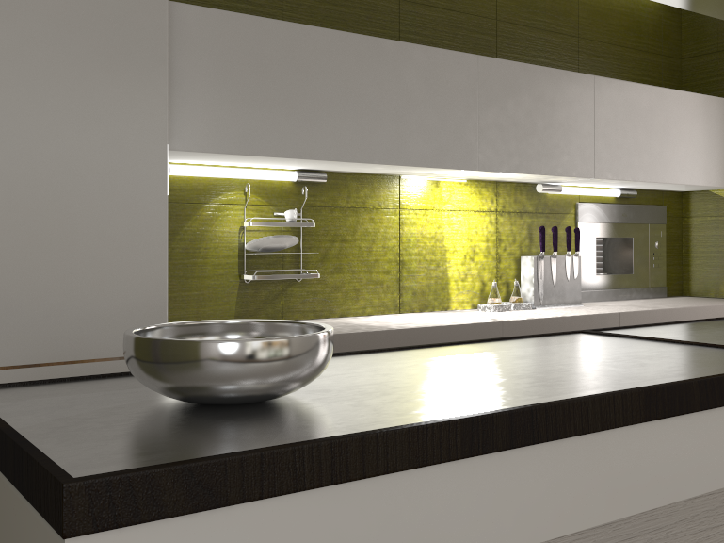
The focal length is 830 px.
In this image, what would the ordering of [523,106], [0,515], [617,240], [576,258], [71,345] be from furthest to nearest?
1. [617,240]
2. [576,258]
3. [523,106]
4. [71,345]
5. [0,515]

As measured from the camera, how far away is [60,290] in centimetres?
213

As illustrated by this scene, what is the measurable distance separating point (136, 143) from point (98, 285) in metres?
0.38

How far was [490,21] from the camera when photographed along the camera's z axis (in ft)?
11.6

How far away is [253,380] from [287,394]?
4.1 inches

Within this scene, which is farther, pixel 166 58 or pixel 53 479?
pixel 166 58

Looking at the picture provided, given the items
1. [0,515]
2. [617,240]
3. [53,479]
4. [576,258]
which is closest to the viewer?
[53,479]

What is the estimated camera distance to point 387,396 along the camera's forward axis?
1.29 m

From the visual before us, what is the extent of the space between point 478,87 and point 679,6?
1009 mm

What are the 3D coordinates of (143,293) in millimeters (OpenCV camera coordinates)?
(-579, 58, 2250)

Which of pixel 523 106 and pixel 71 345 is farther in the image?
pixel 523 106

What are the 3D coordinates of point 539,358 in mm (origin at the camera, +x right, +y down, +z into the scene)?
(361, 177, 1689)

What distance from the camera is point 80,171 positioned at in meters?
2.15

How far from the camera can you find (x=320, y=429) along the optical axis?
107 cm

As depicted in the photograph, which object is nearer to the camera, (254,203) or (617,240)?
(254,203)

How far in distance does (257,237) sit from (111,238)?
2.63 ft

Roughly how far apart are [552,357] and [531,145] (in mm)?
1677

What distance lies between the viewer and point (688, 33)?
423 centimetres

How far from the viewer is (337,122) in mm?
2723

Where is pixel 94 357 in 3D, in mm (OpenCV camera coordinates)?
(-685, 220, 2186)

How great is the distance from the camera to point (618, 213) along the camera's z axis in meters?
3.99

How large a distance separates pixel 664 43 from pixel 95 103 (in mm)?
3106

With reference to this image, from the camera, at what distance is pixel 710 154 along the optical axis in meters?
3.87
